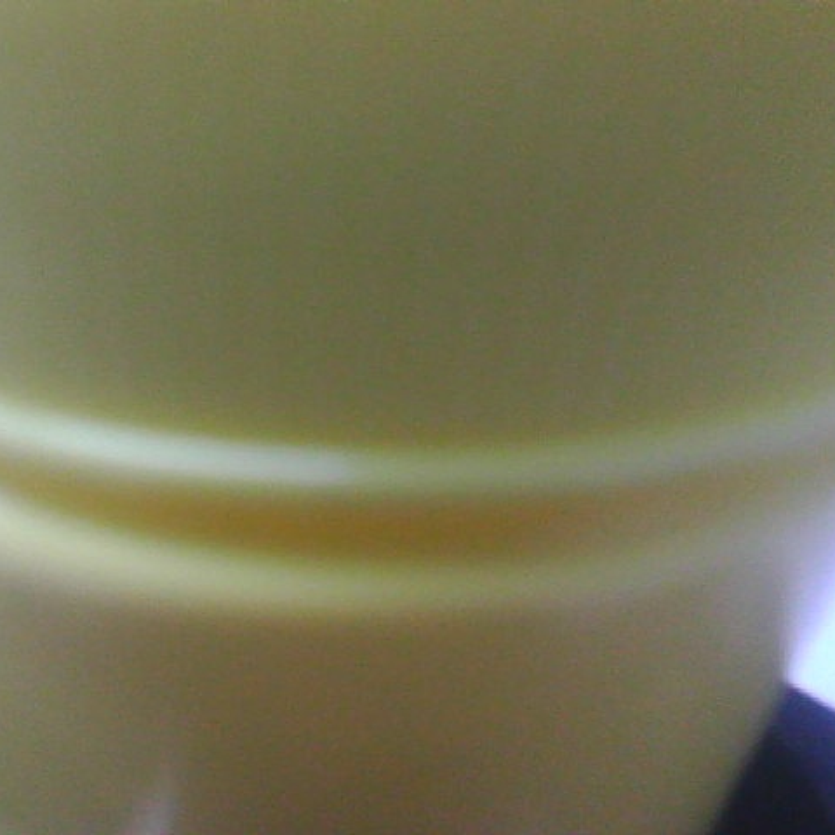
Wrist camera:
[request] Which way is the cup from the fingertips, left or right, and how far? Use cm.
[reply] 0.4 right
